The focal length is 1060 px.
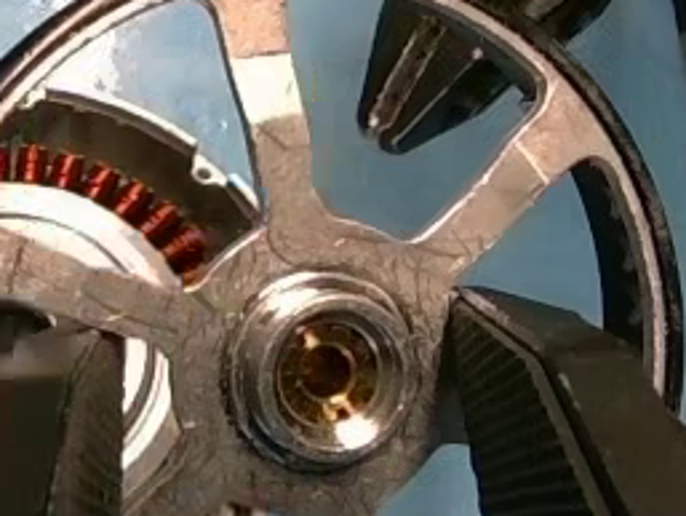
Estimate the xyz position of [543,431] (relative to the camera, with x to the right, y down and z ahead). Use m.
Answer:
(0.014, 0.012, 0.079)

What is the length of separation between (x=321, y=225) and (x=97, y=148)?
8.4 centimetres

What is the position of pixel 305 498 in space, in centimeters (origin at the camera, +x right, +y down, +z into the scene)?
(-0.4, 2.3, 10.1)

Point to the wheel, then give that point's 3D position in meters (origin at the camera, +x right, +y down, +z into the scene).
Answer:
[321, 359], at (-0.002, 0.009, 0.099)

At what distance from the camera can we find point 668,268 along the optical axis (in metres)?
0.109

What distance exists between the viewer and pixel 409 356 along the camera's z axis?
10.0 centimetres

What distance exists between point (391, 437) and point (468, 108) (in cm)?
6.9

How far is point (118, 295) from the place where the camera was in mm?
95

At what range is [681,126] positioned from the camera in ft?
0.880

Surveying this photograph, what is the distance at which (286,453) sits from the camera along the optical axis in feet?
0.324

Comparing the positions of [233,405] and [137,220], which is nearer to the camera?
[233,405]

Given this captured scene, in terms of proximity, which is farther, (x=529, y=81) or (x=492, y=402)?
(x=529, y=81)

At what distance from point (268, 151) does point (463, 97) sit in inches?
2.44

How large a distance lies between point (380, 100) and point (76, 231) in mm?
55

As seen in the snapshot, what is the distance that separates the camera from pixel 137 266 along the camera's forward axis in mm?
171

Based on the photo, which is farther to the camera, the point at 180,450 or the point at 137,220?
the point at 137,220

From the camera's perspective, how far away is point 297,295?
0.097m

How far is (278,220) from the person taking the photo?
98 millimetres
